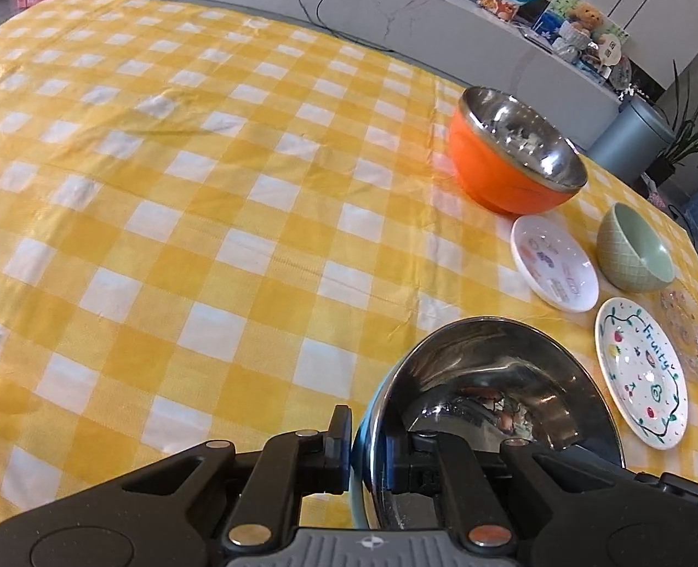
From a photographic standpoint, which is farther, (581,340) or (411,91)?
(411,91)

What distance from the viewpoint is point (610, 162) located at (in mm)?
1369

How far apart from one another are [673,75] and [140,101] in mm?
2142

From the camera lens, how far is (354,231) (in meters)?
0.266

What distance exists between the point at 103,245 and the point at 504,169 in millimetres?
265

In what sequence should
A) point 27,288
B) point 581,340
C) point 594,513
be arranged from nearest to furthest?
point 594,513 → point 27,288 → point 581,340

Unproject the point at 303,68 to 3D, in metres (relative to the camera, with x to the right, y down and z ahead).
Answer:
(-0.048, -0.218, 0.372)

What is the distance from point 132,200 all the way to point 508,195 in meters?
0.263

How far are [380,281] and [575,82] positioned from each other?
63.32 inches

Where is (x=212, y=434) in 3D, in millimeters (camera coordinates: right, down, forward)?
(-63, 68, 171)

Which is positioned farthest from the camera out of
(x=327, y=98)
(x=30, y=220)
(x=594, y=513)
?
(x=327, y=98)

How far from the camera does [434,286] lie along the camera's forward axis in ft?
0.857

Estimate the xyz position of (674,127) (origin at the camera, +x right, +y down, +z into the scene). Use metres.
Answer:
(1.521, -0.790, 1.382)

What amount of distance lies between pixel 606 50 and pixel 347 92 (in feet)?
5.399

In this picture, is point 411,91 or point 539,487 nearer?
point 539,487

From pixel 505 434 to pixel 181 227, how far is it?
206mm

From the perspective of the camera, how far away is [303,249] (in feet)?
0.803

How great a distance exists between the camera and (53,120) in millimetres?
244

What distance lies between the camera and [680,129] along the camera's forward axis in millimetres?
1342

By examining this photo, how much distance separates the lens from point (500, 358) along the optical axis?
0.163 meters

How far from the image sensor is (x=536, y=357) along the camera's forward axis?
16.2cm

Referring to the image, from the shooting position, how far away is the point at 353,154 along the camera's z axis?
0.311 meters

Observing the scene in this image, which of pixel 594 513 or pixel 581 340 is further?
pixel 581 340
